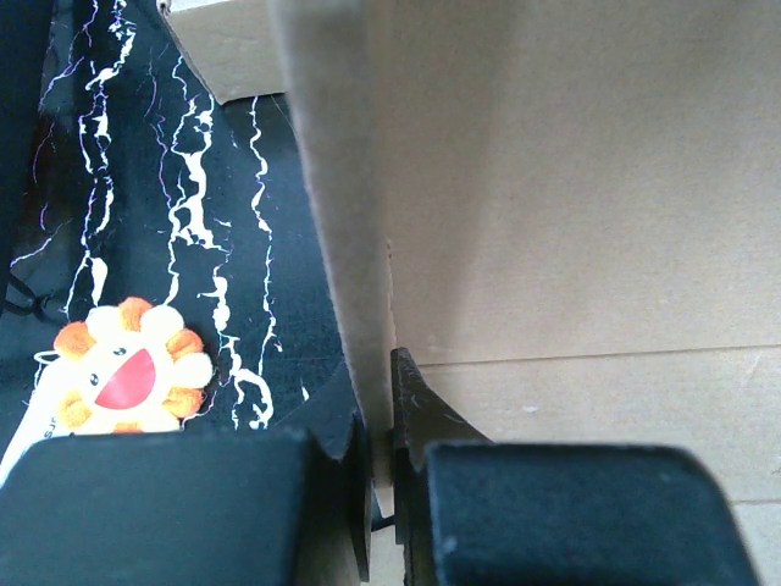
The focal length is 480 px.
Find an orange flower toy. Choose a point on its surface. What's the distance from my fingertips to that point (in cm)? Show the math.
Where the fingertips would meet: pixel (386, 359), depth ≈ 14.9 cm
Orange flower toy: pixel (139, 371), depth ≈ 21.0 cm
Forward = object depth − fingertip depth = 21.0 − 14.9 = 6.1 cm
Right of the fingertips ≈ -11.0 cm
Down from the fingertips ≈ 1.4 cm
Distance = √(forward² + right² + down²) = √(6.1² + (-11.0)² + 1.4²) = 12.7 cm
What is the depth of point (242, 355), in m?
0.228
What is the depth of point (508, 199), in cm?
15.8
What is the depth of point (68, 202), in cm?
26.8
